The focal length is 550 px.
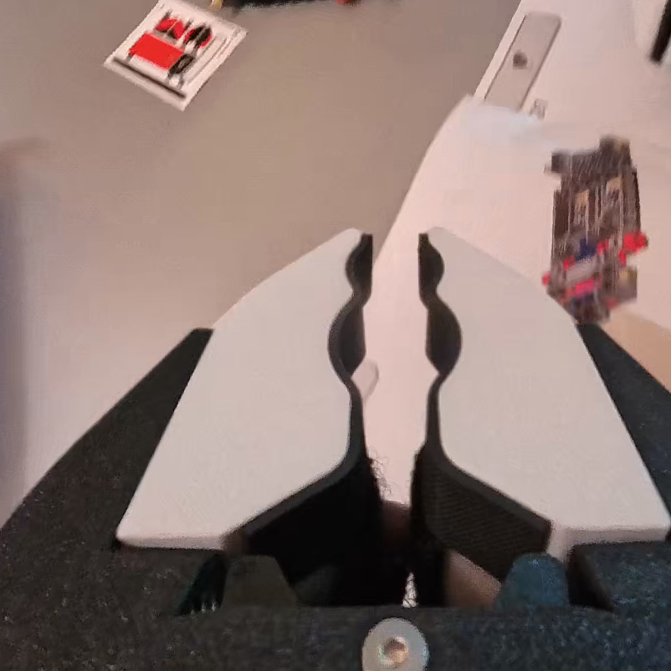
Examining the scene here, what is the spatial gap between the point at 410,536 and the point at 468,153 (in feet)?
0.488

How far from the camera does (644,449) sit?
71mm

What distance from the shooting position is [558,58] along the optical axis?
21.9 cm

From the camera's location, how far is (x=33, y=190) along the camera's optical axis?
29.2cm

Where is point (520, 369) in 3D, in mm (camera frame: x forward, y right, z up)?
(84, 29, -5)

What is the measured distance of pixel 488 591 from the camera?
18.0 cm

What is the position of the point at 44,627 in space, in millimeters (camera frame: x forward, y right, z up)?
(63, -29, -29)

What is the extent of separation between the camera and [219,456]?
78 millimetres

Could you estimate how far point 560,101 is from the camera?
0.699ft

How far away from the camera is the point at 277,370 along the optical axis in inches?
3.52

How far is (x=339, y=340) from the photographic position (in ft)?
0.311

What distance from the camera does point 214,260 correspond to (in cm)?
24.8

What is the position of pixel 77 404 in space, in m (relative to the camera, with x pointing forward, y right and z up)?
(0.249, -0.106, -0.026)
